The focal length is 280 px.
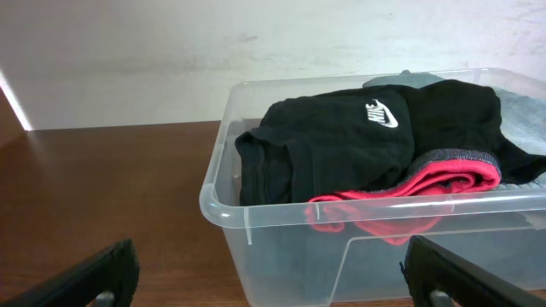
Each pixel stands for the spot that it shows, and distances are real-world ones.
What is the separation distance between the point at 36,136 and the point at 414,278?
2.505 feet

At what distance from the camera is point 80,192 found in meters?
0.415

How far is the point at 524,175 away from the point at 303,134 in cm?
17.0

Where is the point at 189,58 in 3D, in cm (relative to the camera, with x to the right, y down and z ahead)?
(-17.1, -19.5, 56.2)

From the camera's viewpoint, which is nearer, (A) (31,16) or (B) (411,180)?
(B) (411,180)

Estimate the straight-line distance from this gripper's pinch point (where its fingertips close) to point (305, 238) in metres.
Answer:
0.096

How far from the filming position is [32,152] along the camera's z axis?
0.538 meters

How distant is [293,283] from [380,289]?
7.9 centimetres

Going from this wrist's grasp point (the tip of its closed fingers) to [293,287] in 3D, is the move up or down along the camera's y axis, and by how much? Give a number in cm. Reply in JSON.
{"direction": "down", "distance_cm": 7.4}

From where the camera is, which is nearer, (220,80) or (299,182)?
(299,182)

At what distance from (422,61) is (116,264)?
64.3cm

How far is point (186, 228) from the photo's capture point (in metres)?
0.338

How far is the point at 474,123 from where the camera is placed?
9.55 inches

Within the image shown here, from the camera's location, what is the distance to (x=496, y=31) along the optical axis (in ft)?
1.776

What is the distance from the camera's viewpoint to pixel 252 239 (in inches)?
7.21

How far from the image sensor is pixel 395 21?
53.1cm

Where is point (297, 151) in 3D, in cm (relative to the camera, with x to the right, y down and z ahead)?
(1.9, -0.2, 22.3)

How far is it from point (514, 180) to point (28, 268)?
467mm

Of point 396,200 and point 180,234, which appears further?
point 180,234

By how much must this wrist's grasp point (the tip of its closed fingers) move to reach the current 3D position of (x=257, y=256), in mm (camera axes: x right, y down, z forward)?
(-11, 39, 101)

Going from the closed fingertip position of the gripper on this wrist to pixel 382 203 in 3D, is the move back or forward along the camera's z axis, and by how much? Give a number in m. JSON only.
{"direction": "forward", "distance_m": 0.071}

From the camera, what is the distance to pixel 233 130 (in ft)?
0.968

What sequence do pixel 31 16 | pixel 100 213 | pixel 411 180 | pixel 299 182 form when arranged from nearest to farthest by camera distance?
pixel 411 180 → pixel 299 182 → pixel 100 213 → pixel 31 16

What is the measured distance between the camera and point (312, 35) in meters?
0.543

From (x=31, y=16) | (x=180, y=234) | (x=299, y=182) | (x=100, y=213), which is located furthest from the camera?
(x=31, y=16)

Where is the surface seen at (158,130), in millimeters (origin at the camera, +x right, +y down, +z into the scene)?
(-250, -52, 598)

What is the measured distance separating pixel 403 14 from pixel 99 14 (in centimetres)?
57.8
